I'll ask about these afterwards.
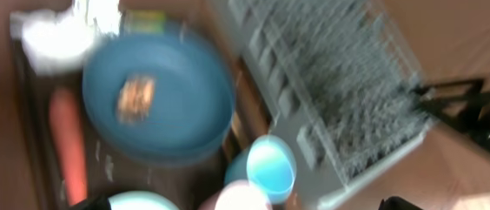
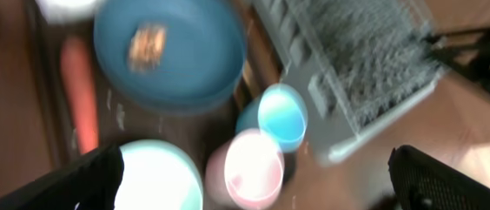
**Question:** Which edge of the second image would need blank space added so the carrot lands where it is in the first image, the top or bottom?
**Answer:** top

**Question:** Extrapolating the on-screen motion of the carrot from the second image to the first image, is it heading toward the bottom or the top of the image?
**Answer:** the bottom

